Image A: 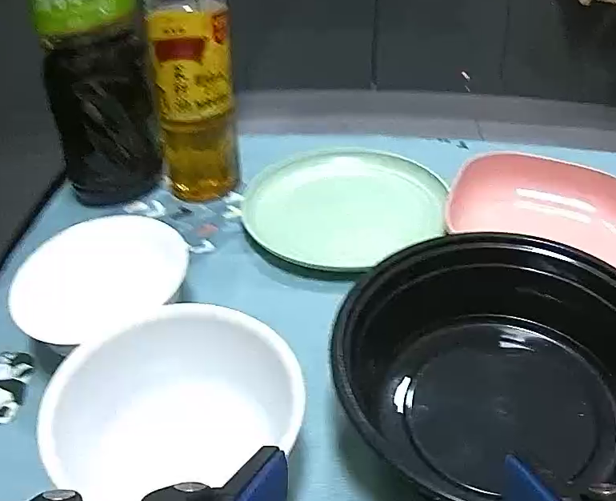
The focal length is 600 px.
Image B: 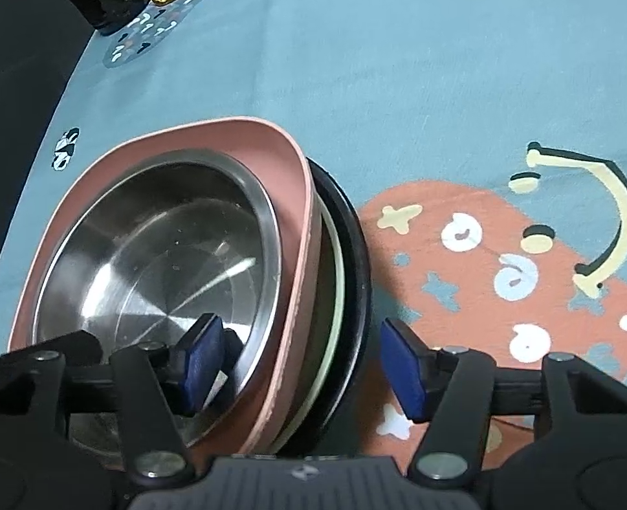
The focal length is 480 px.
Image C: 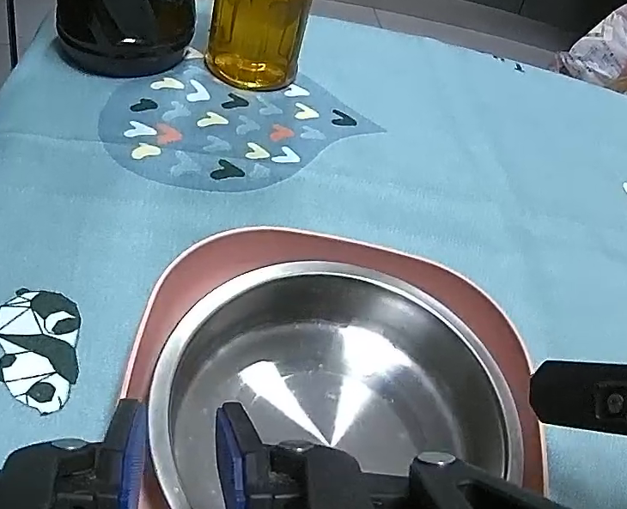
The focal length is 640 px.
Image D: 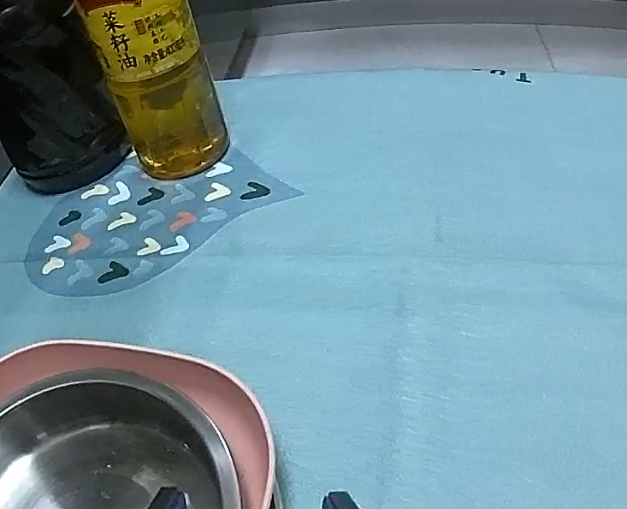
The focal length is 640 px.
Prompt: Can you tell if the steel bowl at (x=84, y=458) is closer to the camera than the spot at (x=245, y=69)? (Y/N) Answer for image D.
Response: Y.

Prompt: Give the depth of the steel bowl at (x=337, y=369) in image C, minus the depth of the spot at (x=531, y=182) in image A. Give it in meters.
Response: -0.212m.

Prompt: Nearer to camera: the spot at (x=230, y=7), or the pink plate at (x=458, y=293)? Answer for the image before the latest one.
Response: The pink plate at (x=458, y=293).

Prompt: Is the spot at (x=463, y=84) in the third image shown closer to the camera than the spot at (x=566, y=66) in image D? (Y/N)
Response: Y.

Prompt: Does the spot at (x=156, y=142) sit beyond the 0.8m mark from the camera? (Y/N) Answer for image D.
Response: N.

